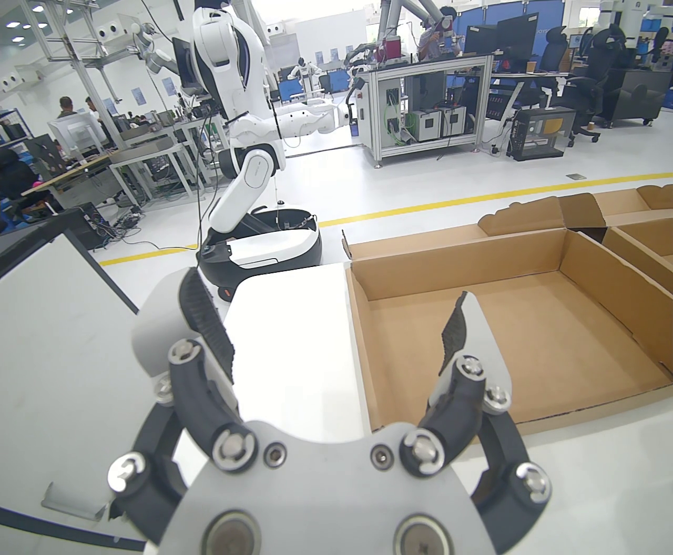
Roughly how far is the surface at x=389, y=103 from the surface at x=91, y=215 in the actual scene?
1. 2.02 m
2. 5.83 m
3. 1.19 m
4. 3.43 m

4

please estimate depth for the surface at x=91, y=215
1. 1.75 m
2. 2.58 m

2

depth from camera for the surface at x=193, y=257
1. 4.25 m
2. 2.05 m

2

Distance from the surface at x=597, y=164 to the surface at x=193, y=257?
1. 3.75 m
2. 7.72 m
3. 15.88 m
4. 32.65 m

1

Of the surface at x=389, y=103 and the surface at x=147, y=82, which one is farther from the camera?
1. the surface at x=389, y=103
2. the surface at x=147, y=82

2

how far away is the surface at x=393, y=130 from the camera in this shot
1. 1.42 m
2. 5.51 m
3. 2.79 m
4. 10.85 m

3

